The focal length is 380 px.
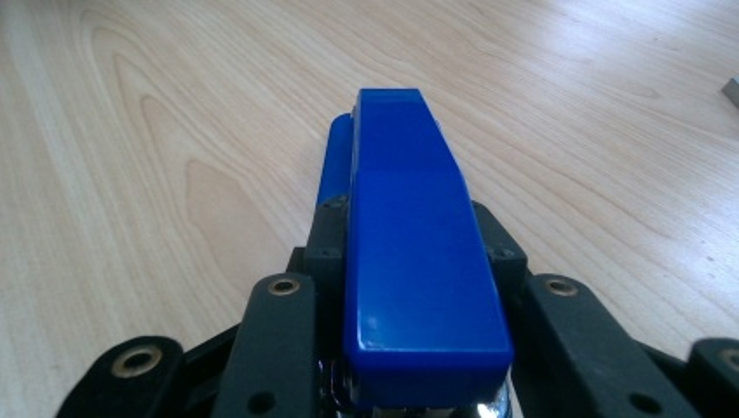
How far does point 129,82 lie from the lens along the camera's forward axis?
19.8 centimetres

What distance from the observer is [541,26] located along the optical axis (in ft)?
0.834

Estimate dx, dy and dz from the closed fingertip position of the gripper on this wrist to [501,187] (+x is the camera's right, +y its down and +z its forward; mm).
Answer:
(47, -16, 47)

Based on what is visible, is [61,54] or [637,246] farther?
[61,54]

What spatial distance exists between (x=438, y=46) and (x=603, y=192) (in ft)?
0.431

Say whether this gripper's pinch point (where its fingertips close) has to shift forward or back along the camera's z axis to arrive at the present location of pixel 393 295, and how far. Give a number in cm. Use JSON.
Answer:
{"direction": "back", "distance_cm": 4.6}

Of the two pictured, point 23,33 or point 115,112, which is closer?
point 115,112

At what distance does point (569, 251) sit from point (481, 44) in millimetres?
153

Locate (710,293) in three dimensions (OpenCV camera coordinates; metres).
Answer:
(0.118, 0.029, 0.130)

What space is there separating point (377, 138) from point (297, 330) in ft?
0.230

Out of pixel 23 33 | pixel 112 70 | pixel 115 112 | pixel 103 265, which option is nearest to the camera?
pixel 103 265

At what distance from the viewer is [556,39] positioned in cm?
24.4

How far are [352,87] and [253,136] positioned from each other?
6.1cm

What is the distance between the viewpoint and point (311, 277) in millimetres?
74

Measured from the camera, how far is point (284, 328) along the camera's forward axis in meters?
0.060

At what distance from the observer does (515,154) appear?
173 mm

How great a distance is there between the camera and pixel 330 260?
0.077 metres

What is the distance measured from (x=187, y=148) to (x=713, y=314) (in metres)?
0.209

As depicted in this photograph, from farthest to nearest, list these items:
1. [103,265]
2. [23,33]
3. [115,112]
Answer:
[23,33] > [115,112] > [103,265]

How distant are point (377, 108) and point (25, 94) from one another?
182 mm

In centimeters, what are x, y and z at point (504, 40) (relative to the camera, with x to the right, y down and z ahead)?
(8.7, -10.7, 24.1)

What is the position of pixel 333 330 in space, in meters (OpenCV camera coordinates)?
(-0.007, 0.025, 0.077)

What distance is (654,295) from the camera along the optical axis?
129 mm

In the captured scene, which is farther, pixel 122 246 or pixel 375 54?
pixel 375 54

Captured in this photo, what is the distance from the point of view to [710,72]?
0.736 ft

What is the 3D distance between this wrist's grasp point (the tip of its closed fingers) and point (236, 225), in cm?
6.6

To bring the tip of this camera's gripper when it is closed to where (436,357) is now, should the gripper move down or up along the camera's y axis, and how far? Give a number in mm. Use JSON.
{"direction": "down", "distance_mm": 17}
